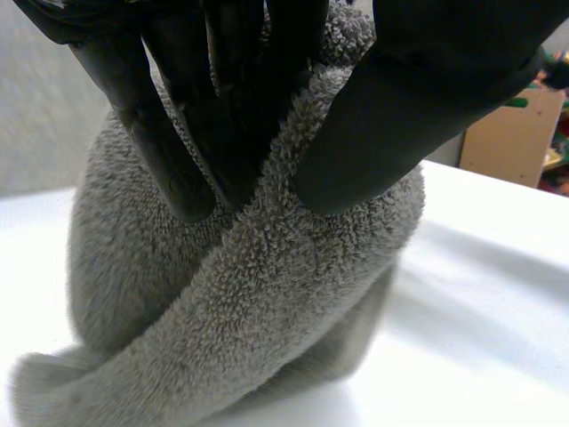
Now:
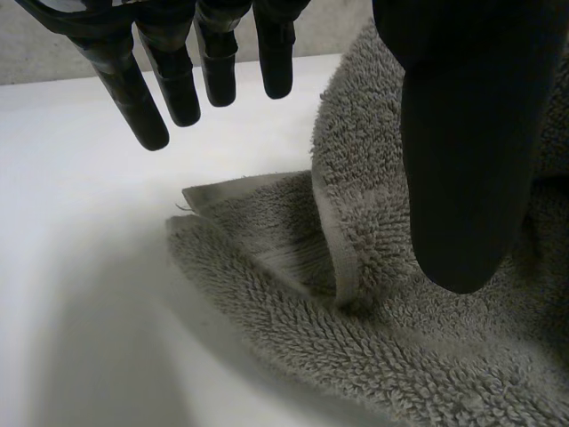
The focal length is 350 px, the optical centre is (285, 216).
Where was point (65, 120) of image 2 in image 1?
[25, 238]
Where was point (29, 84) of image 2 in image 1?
[9, 199]
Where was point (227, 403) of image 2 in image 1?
out of view
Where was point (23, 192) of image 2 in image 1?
out of view
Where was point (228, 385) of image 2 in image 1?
out of view
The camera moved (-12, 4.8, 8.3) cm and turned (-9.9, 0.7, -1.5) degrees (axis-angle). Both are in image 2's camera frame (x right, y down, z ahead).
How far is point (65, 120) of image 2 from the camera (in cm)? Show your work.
Match in image 1: (25, 238)
Lens distortion: small
With the camera's turn undone = (25, 238) rotated by (9.9, -0.7, 1.5) degrees = (17, 170)
Shift in y = 170 − 120 = 50 px
Pixels from centre = 170 − 216 = -46 px
Depth = (focal length × move down − pixels from centre × move ahead) / shift = (350 × 4.8 − (-46) × 8.3) / 50 = (1680 − (-381.8)) / 50 = 2061.8 / 50 = 41.2 cm
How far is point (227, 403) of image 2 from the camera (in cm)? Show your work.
Match in image 1: out of view, so can't triangulate
Estimated depth ≈ 18.1 cm
